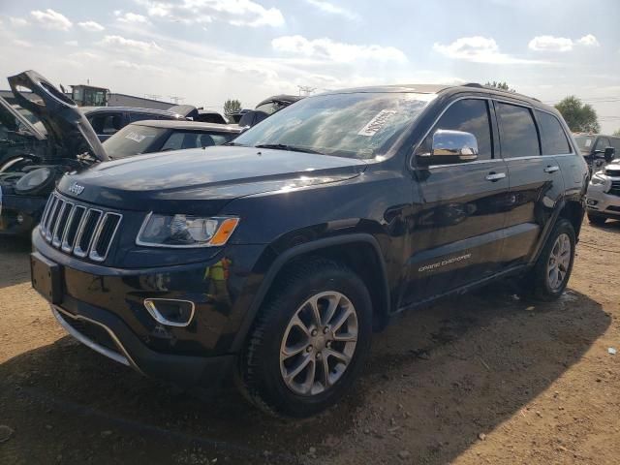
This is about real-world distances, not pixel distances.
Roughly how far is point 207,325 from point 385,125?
1799 millimetres

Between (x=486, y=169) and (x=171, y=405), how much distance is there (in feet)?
8.75

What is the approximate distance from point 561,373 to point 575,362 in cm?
28

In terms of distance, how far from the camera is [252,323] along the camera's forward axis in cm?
234

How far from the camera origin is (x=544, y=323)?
4391 mm

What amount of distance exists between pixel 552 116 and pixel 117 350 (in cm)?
450

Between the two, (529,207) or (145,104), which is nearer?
(529,207)

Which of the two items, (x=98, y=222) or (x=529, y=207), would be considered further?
(x=529, y=207)

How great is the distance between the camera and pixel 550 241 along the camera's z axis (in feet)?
15.1

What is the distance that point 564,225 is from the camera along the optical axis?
476cm

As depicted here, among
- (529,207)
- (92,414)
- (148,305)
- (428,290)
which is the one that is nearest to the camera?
(148,305)

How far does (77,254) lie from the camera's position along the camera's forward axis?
7.85 ft

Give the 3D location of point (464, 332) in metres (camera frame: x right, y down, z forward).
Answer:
(1.27, 0.83, 4.08)

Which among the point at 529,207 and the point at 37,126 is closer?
the point at 529,207

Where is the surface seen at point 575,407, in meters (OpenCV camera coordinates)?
(1.63, 1.07, 3.03)

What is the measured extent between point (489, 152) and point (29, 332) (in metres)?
3.64

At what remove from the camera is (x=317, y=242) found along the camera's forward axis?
2.48 m

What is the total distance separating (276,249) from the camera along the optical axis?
231 cm

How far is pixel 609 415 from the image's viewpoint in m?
2.97

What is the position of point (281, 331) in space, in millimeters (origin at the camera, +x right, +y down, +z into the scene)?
(-138, 479, 2389)

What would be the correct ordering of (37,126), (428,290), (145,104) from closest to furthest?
1. (428,290)
2. (37,126)
3. (145,104)

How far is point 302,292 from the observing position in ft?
8.04

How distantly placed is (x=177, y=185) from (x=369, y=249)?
110 cm
